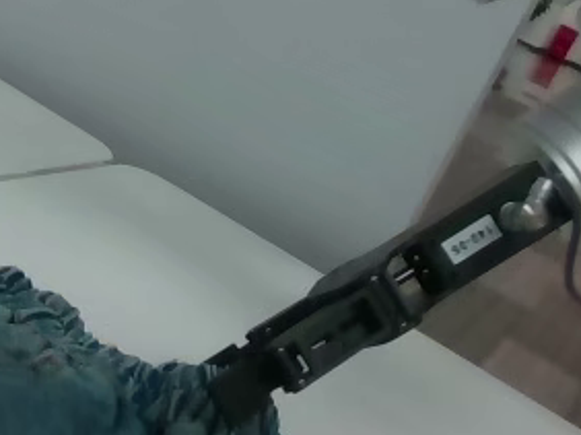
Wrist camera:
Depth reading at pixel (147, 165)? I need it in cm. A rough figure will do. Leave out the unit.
89

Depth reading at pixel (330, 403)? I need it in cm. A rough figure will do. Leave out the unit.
64

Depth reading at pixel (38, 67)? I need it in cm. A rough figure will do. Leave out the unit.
90

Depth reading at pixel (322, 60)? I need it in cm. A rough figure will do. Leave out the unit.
84

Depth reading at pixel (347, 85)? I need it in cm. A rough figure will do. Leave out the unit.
84

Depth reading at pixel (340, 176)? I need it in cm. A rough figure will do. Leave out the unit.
85

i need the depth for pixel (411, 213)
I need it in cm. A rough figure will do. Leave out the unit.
84

